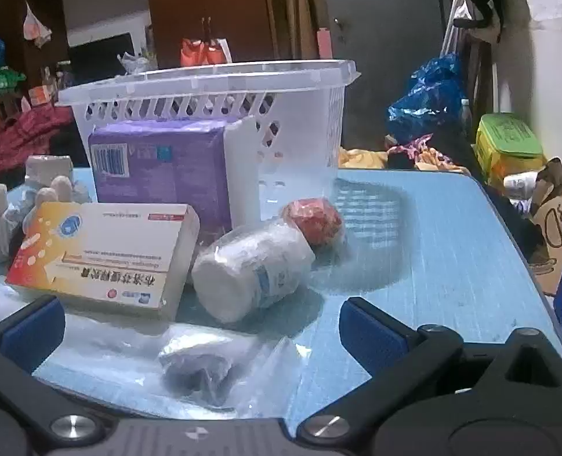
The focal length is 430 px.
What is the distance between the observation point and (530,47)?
1.052m

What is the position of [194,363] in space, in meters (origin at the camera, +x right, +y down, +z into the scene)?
(-0.039, 0.065, 0.196)

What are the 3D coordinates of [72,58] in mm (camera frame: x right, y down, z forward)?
(-1605, -1333, 2920)

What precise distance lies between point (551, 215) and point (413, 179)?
27.02 inches

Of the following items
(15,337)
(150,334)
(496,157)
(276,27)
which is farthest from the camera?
(276,27)

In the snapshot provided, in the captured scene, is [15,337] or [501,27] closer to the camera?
[15,337]

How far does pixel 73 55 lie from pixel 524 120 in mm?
3101

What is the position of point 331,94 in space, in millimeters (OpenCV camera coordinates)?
(43, -106, 338)

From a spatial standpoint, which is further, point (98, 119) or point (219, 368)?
point (98, 119)

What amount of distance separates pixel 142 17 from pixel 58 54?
797mm

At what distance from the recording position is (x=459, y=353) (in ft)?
0.282

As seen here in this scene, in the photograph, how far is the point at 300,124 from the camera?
0.334 metres

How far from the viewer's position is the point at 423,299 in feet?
0.852

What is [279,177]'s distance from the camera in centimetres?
35.9

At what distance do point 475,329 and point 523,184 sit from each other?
952mm

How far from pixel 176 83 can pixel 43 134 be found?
132.2 centimetres

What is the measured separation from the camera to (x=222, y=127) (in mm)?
283

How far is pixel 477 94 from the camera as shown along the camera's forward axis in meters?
1.514

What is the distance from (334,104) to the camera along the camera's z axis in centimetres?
36.4

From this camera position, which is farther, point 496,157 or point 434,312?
point 496,157

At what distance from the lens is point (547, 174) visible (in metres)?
0.932

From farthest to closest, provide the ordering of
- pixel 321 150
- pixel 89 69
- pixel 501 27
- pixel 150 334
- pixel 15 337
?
pixel 89 69, pixel 501 27, pixel 321 150, pixel 150 334, pixel 15 337
